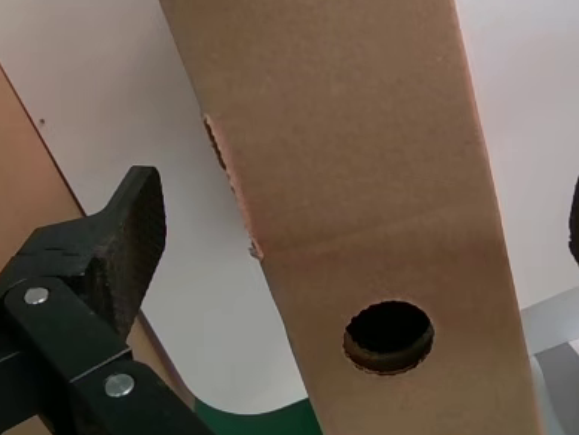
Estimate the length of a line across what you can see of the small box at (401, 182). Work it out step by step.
Physical span ≈ 5.1 cm
Edges: (248, 229), (487, 157)
Apparent span = √((487 − 248)² + (229 − 157)²) = 250 px
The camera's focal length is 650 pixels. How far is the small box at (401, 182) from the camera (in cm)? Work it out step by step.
Depth = focal length × physical span ÷ apparent span = 650 × 5.1 ÷ 250 = 13.3 cm
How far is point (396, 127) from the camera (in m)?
0.128
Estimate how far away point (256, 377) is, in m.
0.477
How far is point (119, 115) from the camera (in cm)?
37.8
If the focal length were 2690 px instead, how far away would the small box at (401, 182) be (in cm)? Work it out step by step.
Depth = focal length × physical span ÷ apparent span = 2690 × 5.1 ÷ 250 = 54.9 cm
